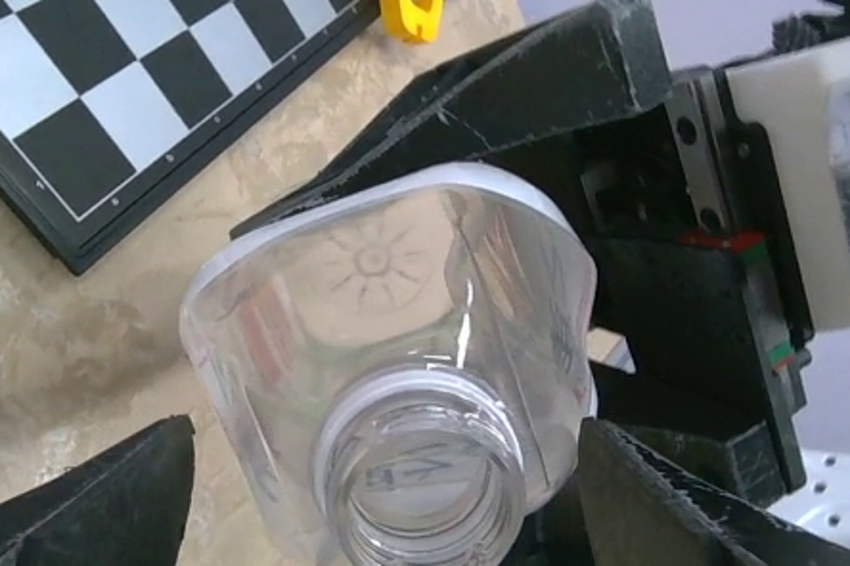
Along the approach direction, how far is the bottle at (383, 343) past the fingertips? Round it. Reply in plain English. Still 1cm.
